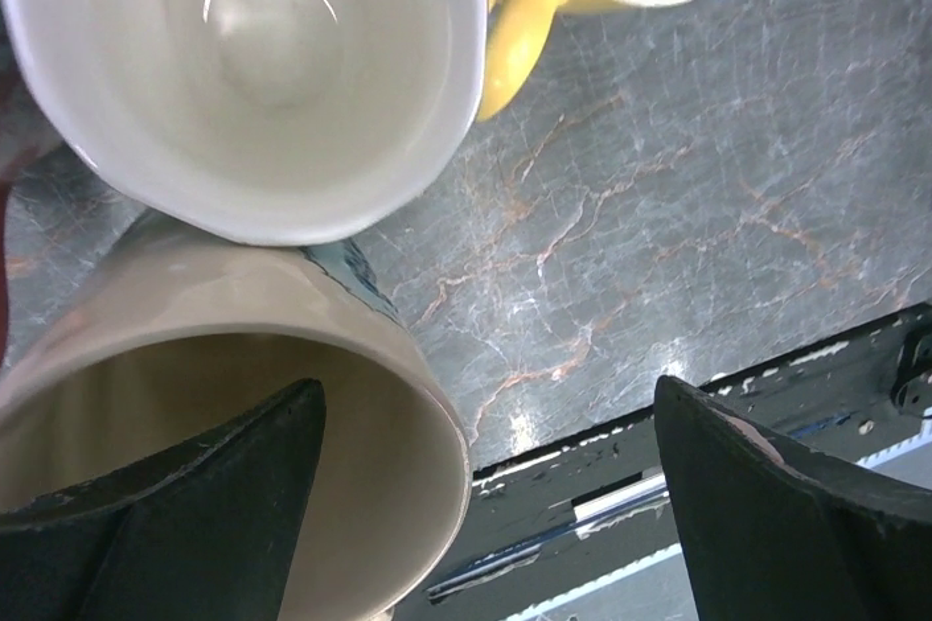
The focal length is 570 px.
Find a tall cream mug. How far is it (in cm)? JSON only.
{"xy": [269, 115], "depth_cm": 19.5}
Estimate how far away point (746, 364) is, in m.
0.345
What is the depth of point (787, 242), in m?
0.316
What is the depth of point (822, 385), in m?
0.377
